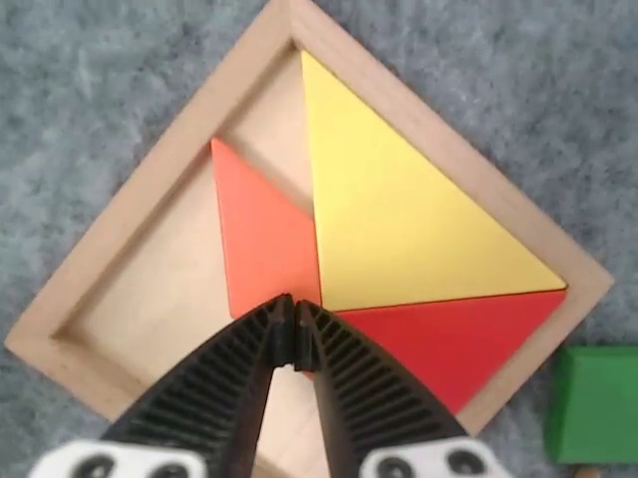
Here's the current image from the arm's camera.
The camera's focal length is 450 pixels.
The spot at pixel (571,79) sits 0.12m from the camera.
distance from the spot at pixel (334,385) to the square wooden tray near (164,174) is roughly 0.07m
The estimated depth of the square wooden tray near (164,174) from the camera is 0.12m.
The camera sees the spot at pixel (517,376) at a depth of 0.13m.
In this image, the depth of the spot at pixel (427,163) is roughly 0.12m.
